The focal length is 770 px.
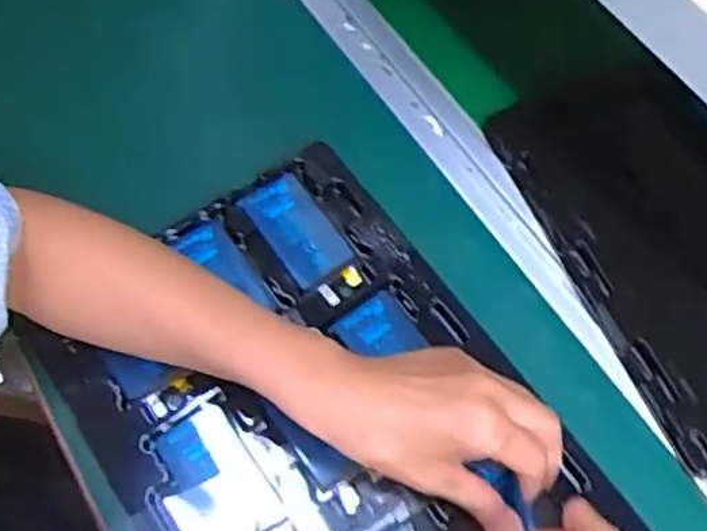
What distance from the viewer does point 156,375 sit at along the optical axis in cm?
46.5

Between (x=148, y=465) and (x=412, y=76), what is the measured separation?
326 millimetres

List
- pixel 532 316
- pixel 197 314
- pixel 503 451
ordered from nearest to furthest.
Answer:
pixel 503 451 < pixel 197 314 < pixel 532 316

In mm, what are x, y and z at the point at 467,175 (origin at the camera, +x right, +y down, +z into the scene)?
(79, -62, 534)

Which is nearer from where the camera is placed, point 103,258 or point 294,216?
point 103,258

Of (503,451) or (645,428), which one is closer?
(503,451)

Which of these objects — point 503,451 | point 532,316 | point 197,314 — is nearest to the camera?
point 503,451

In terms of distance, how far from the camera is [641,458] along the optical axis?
447mm

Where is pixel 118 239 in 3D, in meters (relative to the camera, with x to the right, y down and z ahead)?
(-0.134, -0.015, 0.444)

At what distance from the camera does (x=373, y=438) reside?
15.39 inches

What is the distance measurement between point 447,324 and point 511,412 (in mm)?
99

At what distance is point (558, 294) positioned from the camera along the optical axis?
0.496 meters

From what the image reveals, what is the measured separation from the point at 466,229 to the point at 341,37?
18.5 centimetres

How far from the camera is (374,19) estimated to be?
1.941ft

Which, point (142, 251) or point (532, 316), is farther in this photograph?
point (532, 316)

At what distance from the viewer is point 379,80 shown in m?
0.571

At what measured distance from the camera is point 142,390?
0.461 meters

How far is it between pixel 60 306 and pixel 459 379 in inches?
9.06

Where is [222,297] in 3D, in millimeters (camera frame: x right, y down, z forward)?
(-72, 18, 427)

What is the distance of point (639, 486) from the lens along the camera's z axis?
443 millimetres

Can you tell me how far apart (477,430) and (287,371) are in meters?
0.101

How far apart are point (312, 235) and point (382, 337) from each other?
8.3 centimetres

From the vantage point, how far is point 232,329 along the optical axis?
16.37 inches
